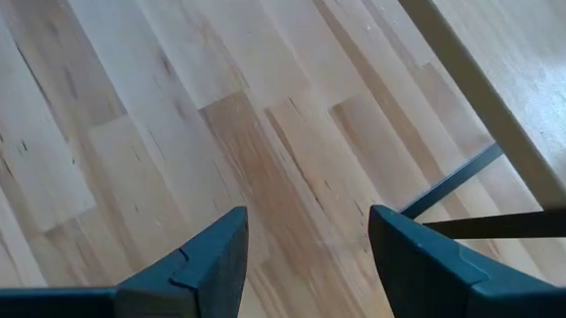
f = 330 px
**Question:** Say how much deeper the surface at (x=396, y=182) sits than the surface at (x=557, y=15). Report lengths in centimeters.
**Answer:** 12.9 cm

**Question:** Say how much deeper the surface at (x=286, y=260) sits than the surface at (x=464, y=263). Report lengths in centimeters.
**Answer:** 16.1 cm

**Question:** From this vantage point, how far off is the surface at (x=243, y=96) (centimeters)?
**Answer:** 25.0 cm

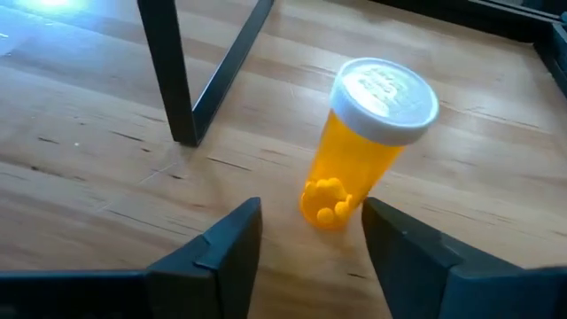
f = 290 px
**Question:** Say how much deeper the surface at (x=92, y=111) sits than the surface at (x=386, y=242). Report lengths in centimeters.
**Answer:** 4.3 cm

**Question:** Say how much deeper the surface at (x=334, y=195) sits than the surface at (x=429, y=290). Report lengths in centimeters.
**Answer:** 2.8 cm

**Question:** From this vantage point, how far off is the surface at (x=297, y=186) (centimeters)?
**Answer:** 12.2 cm

